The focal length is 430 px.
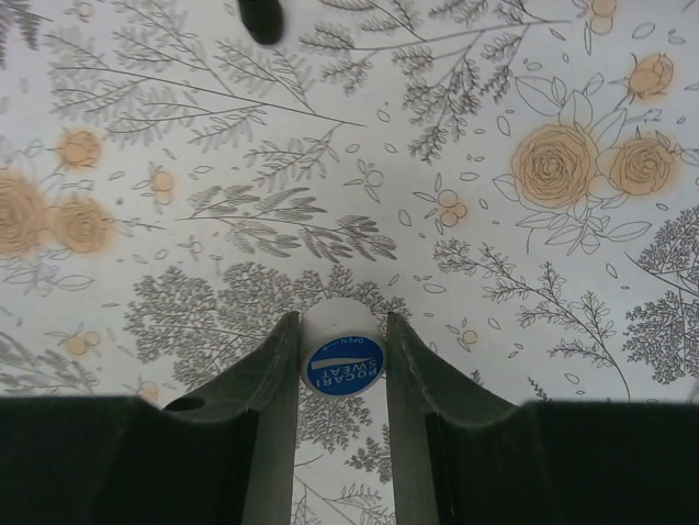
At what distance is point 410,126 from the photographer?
204mm

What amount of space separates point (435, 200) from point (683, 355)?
5.95 inches

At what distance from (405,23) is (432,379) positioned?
17.1 centimetres

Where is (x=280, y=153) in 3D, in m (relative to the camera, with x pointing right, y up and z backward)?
(-0.034, 0.053, -0.210)

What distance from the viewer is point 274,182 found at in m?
0.21

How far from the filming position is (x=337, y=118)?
0.673ft

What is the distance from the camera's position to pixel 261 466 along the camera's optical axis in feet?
0.21

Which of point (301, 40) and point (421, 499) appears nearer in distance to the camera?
point (421, 499)

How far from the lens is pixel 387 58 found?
0.651ft

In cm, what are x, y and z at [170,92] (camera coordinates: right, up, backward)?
(-8.6, 8.2, -20.8)

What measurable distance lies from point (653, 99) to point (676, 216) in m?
0.06

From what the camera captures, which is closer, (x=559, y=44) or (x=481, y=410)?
(x=481, y=410)

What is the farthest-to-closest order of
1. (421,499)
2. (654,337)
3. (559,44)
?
(654,337), (559,44), (421,499)

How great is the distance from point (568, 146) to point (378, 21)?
106 mm

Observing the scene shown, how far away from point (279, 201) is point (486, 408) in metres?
0.17

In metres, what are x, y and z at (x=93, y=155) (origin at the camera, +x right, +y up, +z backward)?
(-0.129, 0.054, -0.216)

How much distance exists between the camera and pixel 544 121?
0.20 meters

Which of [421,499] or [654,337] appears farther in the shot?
[654,337]

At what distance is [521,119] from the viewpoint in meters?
0.20

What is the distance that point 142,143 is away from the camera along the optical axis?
0.21 metres

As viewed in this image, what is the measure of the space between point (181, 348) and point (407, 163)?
15.4 centimetres

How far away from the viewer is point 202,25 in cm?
20.1

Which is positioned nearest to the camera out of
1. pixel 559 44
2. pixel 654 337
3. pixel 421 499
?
pixel 421 499
